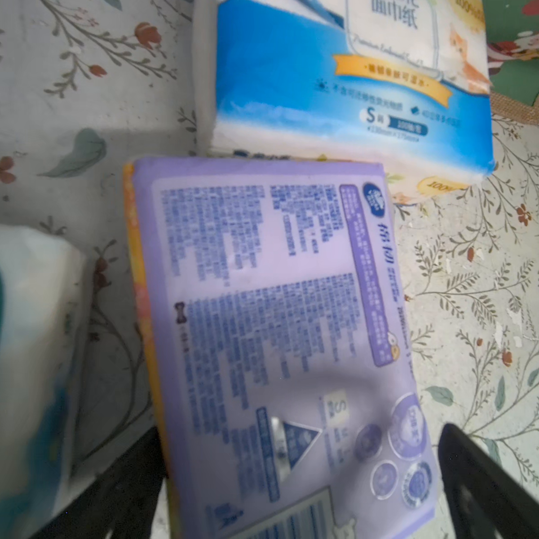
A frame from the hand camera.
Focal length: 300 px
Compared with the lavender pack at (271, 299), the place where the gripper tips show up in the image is lower.
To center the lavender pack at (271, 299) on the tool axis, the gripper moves 0.009 metres left and 0.037 metres up.
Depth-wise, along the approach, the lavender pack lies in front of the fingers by 0.019 metres.
